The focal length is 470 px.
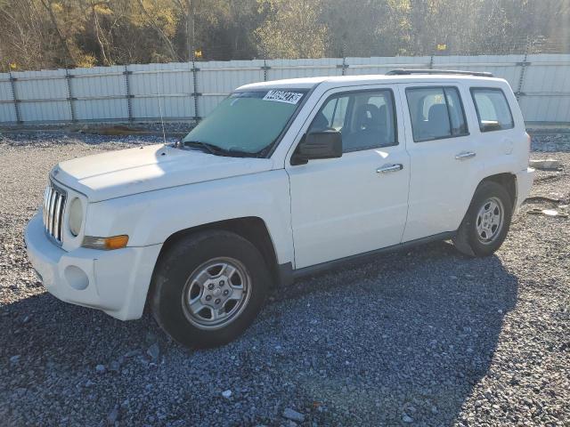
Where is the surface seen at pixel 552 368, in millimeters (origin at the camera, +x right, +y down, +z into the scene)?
(1817, 1055, 3160)

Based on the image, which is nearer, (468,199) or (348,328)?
(348,328)

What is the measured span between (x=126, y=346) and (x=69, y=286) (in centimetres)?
71

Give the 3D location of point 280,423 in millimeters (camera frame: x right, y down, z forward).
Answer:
(-23, 1207, 2666)

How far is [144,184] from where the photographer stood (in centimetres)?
302

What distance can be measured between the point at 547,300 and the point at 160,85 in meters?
15.6

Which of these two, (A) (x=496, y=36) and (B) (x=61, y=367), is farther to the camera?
(A) (x=496, y=36)

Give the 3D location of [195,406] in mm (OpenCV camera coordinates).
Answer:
(-538, 1164, 2797)

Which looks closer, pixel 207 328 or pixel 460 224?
pixel 207 328

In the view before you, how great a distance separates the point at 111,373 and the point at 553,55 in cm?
1601

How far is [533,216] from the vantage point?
6473 mm

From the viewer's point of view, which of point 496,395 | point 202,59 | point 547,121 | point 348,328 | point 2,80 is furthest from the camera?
point 202,59

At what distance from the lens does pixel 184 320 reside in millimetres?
3213

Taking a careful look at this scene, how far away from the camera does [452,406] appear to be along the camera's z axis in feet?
9.18

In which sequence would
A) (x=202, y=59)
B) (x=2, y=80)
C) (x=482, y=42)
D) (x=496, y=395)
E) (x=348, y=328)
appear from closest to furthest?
(x=496, y=395) → (x=348, y=328) → (x=2, y=80) → (x=482, y=42) → (x=202, y=59)

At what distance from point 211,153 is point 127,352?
5.34ft

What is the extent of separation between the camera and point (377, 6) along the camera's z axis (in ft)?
88.1

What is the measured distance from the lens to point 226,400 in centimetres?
285

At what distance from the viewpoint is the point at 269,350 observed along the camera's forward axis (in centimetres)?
338

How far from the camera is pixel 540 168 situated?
953 cm

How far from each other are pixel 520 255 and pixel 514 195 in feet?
2.20

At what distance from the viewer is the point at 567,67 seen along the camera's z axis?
14.5 metres

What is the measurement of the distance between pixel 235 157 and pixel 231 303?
1097 millimetres
